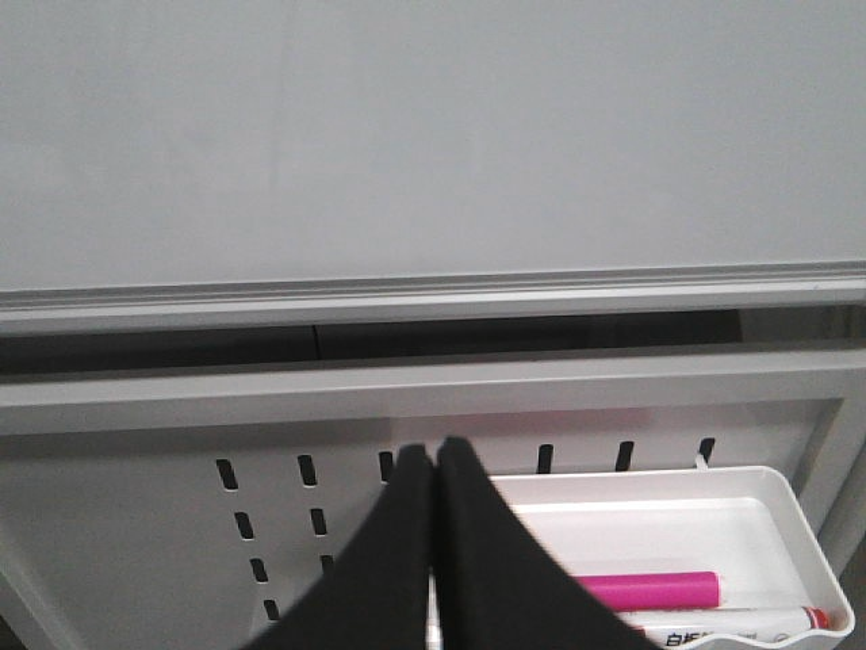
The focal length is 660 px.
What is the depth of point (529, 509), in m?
0.34
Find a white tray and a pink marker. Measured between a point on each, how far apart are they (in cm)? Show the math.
White tray: at (792, 523), depth: about 33.0 cm
Pink marker: at (650, 591), depth: about 29.8 cm
Gap across the image: about 8.3 cm
Depth gap = 33.0 - 29.8 = 3.2 cm
Total distance = sqrt(gap across the image^2 + depth gap^2) = sqrt(8.3^2 + 3.2^2) = 8.9 cm
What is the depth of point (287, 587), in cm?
39.0
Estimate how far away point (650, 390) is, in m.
0.29
